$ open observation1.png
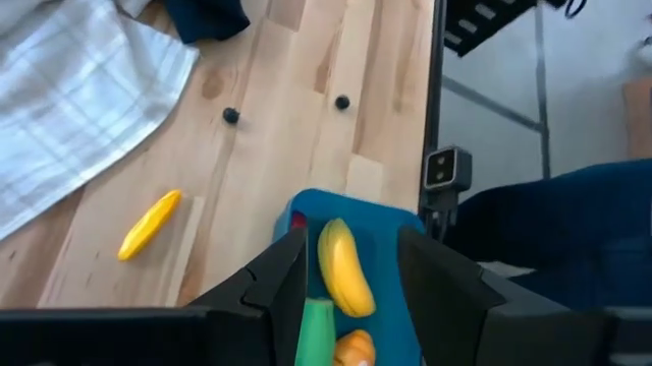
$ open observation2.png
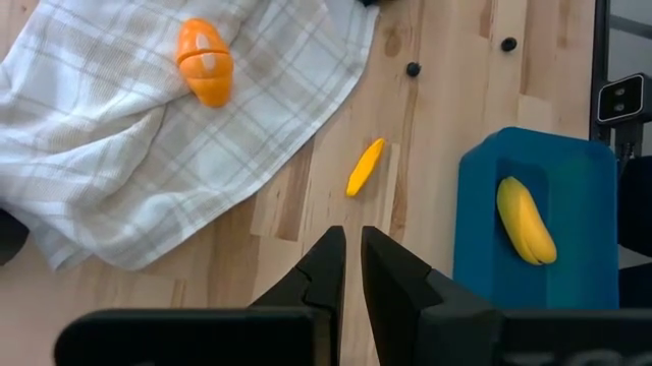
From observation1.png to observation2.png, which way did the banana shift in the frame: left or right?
right
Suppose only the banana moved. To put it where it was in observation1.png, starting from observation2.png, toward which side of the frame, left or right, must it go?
left
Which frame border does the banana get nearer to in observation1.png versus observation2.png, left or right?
left
